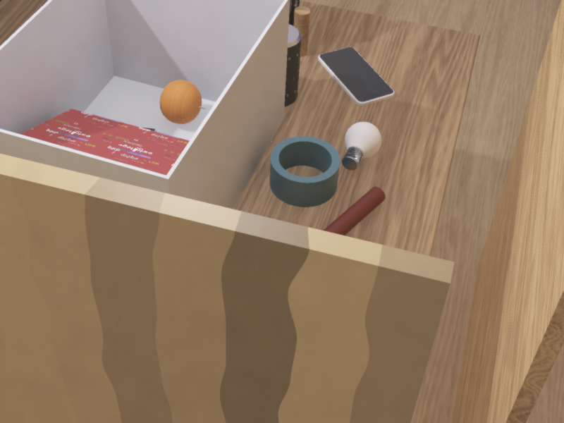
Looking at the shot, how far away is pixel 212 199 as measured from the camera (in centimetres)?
108.5

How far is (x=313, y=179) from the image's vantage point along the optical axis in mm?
1169

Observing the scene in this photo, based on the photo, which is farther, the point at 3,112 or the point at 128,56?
the point at 128,56

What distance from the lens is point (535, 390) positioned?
2.880 ft

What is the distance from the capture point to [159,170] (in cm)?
108.6

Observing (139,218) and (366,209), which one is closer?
(139,218)

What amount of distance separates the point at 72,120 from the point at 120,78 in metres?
0.216

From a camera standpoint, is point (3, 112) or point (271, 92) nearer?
point (3, 112)

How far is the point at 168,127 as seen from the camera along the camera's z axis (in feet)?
4.276

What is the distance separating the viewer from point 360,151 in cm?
123.2

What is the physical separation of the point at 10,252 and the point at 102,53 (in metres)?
0.703

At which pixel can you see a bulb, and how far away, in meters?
[360,144], 1.234 meters

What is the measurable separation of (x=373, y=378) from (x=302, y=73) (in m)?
0.839

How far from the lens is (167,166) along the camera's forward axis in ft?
3.616

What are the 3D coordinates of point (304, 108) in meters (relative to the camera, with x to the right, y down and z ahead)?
(0.037, -0.166, 1.356)

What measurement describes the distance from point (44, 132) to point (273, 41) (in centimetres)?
33.5

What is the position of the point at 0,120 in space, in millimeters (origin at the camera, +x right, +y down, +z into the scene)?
(-370, -120, 1105)

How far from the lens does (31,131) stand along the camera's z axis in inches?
44.64
